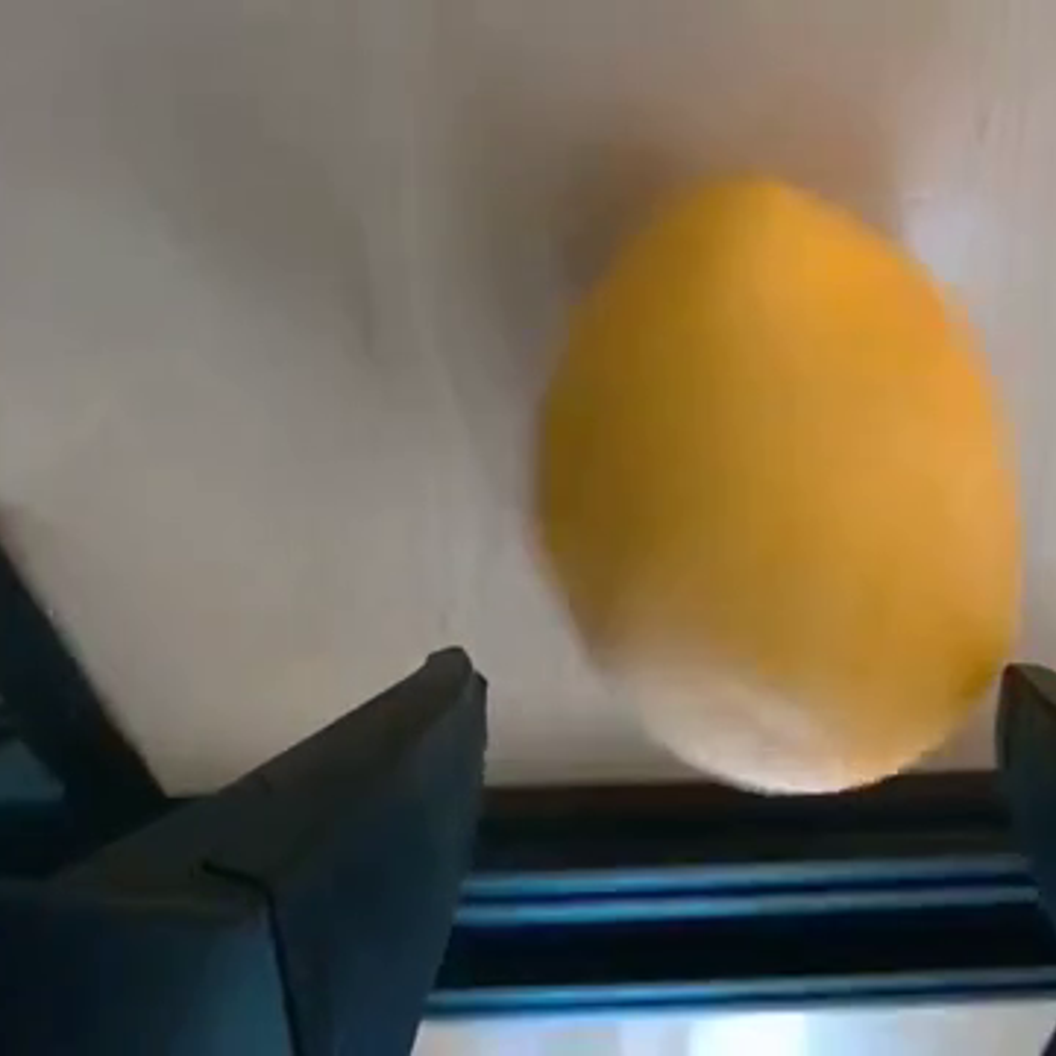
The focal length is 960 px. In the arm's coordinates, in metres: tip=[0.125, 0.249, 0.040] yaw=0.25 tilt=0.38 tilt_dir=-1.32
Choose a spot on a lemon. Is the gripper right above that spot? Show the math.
Lemon: pixel (781, 485)
Going straight down, the gripper lands at: (762, 694)
Gap right in the picture ≈ 0.000 m
Gap up in the picture ≈ 0.029 m
Picture right, in the arm's axes = (cos(yaw), sin(yaw)) = (cos(0.25), sin(0.25)) = (0.969, 0.247)
Picture up, in the arm's axes = (-sin(yaw), cos(yaw)) = (-0.247, 0.969)
Move = gap right × picture right + gap up × picture up = 0.000 × (0.969, 0.247) + 0.029 × (-0.247, 0.969) = (-0.007, 0.028) m
Target = tip + move = (0.125, 0.249) + (-0.007, 0.028) = (0.118, 0.277) m
Distance to move = √((-0.007)² + 0.028²) = 0.029 m
Lined up (within 0.02 m)? 0.029 ≥ 0.02, so no
